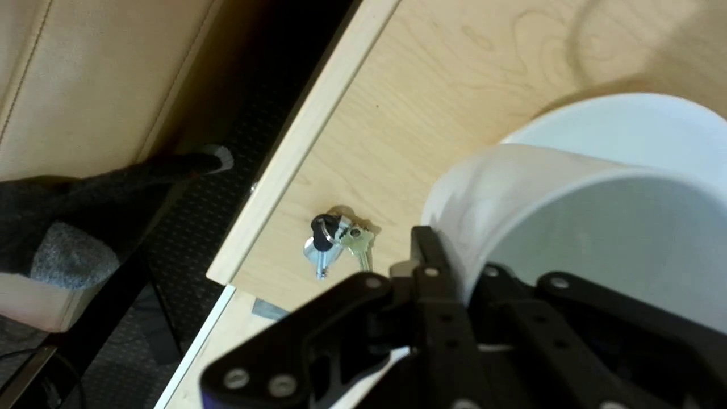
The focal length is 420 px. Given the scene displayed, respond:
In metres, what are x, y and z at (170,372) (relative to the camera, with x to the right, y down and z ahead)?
(-0.575, 0.489, 1.233)

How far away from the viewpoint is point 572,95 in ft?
0.94

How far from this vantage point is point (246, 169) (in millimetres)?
1036

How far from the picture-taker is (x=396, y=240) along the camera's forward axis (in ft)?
1.04

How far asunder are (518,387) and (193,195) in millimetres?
1071

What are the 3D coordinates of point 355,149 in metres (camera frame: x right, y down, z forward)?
(-0.006, -0.040, 0.288)

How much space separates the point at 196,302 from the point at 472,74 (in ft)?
3.62

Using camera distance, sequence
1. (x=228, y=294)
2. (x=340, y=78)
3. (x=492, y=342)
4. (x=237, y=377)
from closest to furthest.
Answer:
(x=237, y=377) → (x=492, y=342) → (x=340, y=78) → (x=228, y=294)

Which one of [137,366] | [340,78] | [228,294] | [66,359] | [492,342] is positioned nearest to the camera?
[492,342]

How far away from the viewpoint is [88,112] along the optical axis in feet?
0.99

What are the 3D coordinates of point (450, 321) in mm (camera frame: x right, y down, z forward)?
(20, 26, 96)

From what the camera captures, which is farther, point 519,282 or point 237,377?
point 519,282

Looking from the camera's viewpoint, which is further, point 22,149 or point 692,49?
point 22,149

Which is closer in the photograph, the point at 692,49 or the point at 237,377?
the point at 237,377

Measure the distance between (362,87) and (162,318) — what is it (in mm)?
1061

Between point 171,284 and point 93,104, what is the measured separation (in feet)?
3.09

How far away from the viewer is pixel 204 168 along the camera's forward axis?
350 millimetres

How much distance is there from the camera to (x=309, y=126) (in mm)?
280

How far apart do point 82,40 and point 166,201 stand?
0.14 m

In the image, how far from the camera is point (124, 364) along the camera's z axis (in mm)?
1212

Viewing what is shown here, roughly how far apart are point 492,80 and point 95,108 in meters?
0.28

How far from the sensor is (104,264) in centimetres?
30.3

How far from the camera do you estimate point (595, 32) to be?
271 mm
